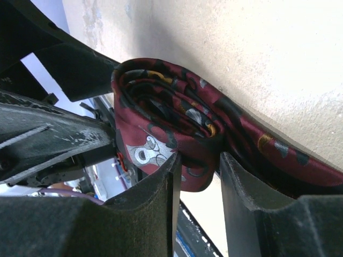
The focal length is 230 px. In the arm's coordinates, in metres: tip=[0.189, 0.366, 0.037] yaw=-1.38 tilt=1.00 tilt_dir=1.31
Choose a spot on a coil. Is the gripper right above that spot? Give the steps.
Coil: at (170, 112)
Going straight down, the gripper lands at: (200, 155)
Gap right in the image ≈ -0.034 m
Gap up in the image ≈ 0.018 m
Image right, in the arm's axes = (cos(yaw), sin(yaw)) = (cos(-1.38), sin(-1.38)) = (0.190, -0.982)
Image up, in the arm's axes = (-sin(yaw), cos(yaw)) = (0.982, 0.190)
Move = gap right * image right + gap up * image up = -0.034 * (0.190, -0.982) + 0.018 * (0.982, 0.190) = (0.011, 0.037) m
New position = tip + move = (0.189, 0.366) + (0.011, 0.037) = (0.200, 0.403) m
Length of the move = sqrt(0.011^2 + 0.037^2) = 0.039 m
Lined up (within 0.02 m)? 0.039 >= 0.02, so no
